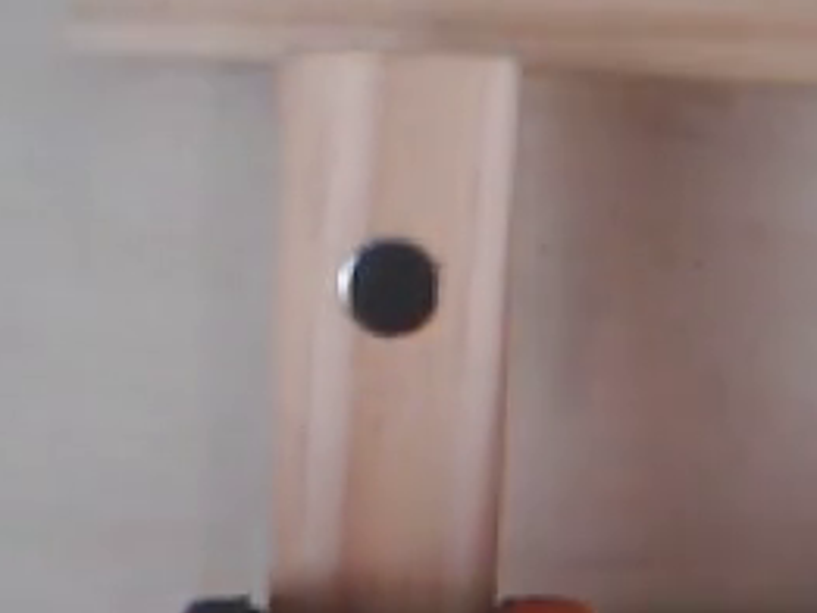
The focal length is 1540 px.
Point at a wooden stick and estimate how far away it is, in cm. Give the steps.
Pixel: (402, 148)
Edges: (274, 585), (494, 590)
Apparent size = sqrt((494 - 274)^2 + (590 - 585)^2) = 220 px
True size ≈ 1.5 cm
Distance = focal length * true size / apparent size = 1540 * 1.5 / 220 = 10.5 cm
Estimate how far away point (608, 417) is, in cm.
15.8
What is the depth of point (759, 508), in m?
0.162
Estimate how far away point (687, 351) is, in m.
0.156
